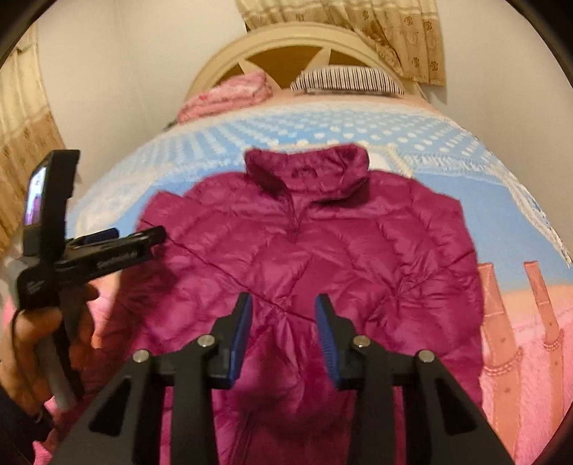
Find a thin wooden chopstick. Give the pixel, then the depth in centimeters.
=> not found
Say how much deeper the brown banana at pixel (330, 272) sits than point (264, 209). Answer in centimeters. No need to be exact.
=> no brown banana in this image
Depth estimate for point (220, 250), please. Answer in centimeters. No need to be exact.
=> 25
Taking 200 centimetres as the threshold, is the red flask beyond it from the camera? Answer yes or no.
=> red flask not visible
